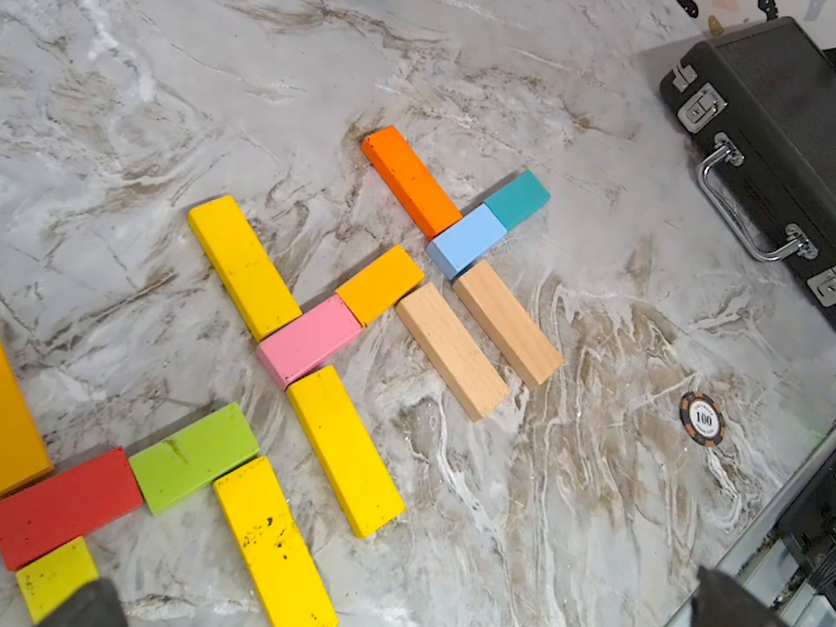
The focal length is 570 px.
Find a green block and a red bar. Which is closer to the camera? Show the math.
Green block: pixel (208, 448), depth ≈ 30.6 cm
Red bar: pixel (89, 495), depth ≈ 27.8 cm
Depths: 27.8 < 30.6
Closer to the camera: red bar
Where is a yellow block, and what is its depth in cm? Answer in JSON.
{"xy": [276, 555], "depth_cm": 29.5}
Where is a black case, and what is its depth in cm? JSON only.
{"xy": [753, 91], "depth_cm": 54.2}
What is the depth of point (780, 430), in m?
0.468
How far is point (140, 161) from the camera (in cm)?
37.6
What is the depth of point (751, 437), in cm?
45.4
